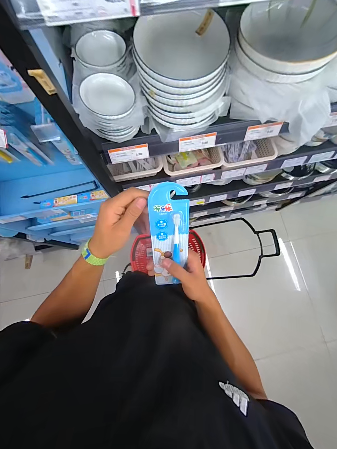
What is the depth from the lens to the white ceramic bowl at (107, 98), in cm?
37.4
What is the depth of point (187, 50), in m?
0.336
